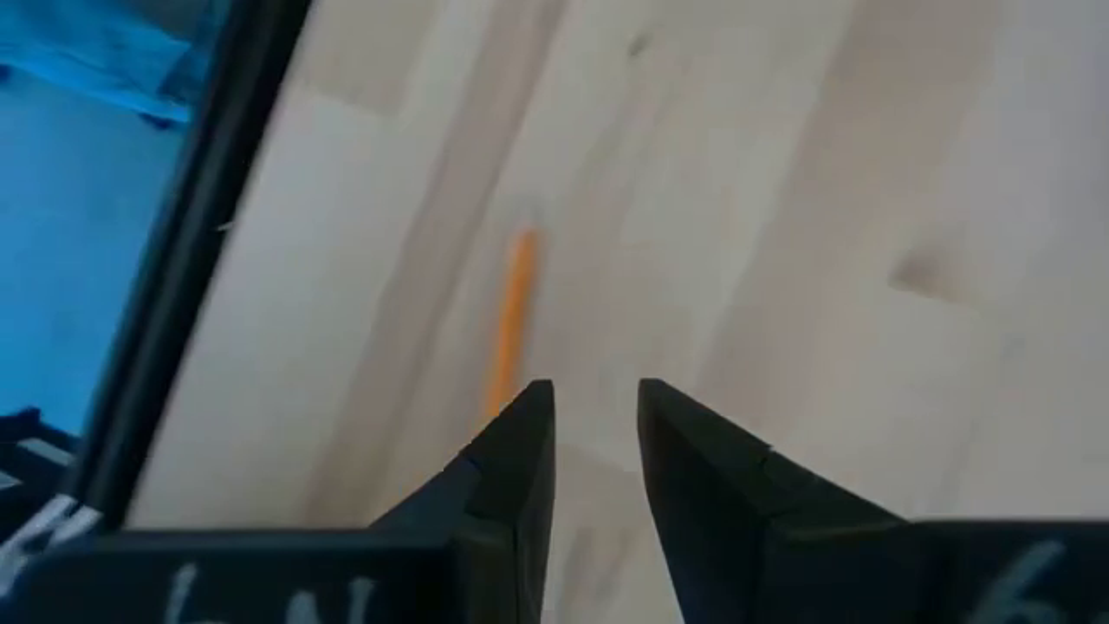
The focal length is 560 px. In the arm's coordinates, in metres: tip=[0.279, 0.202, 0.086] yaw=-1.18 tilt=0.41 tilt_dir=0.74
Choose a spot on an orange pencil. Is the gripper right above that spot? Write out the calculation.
Orange pencil: pixel (525, 245)
Going straight down, the gripper lands at: (618, 369)
Offset right in the picture ≈ -0.034 m
Offset up in the picture ≈ 0.046 m
Picture right, in the arm's axes = (cos(yaw), sin(yaw)) = (cos(-1.18), sin(-1.18)) = (0.381, -0.925)
Picture up, in the arm's axes = (-sin(yaw), cos(yaw)) = (0.925, 0.381)
Move = offset right * picture right + offset up * picture up = -0.034 * (0.381, -0.925) + 0.046 * (0.925, 0.381) = (0.030, 0.049) m
New position = tip + move = (0.279, 0.202) + (0.030, 0.049) = (0.309, 0.251) m
Length of the move = sqrt(0.030^2 + 0.049^2) = 0.057 m
Lined up (within 0.02 m)? 0.057 >= 0.02, so no
